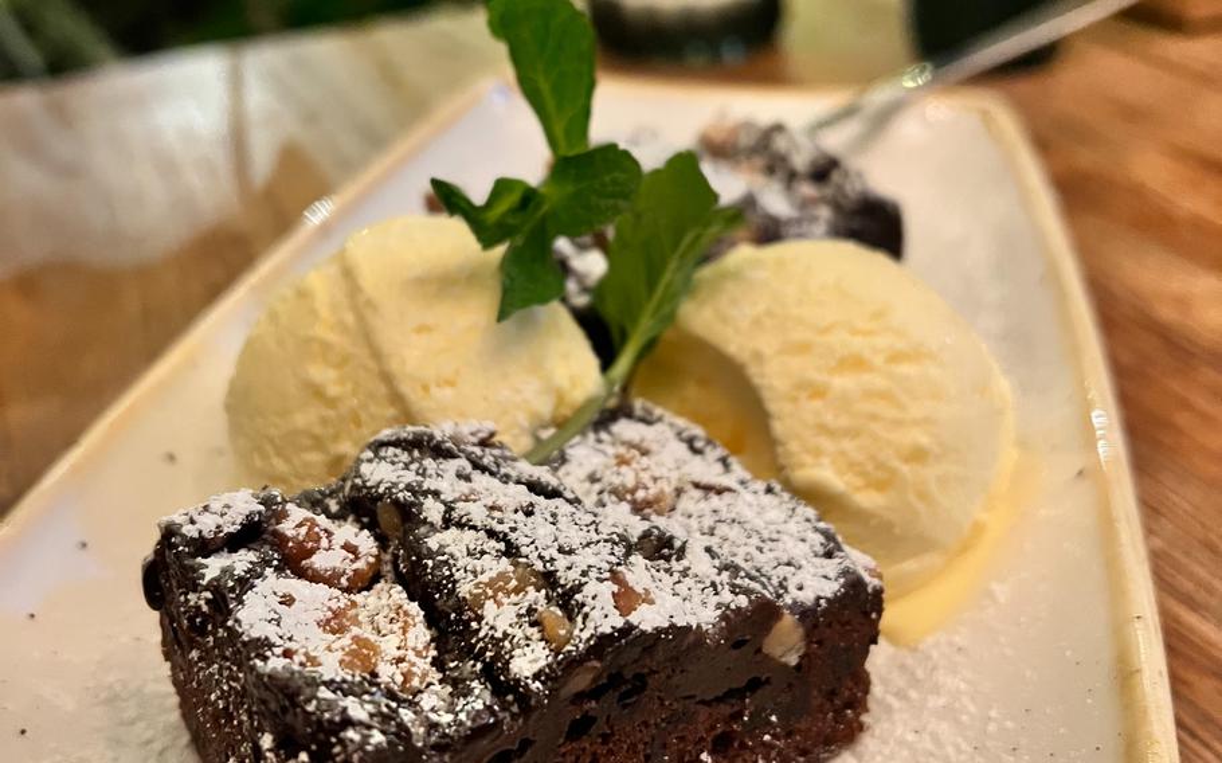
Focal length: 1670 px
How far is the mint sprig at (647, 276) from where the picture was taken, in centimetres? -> 26.3
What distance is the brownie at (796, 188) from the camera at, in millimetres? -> 307
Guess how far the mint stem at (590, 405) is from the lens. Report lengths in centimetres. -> 25.3
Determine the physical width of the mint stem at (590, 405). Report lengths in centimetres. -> 0.3
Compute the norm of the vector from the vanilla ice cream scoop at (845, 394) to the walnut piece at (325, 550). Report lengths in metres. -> 0.087
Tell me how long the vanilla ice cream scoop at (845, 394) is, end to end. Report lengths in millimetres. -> 56
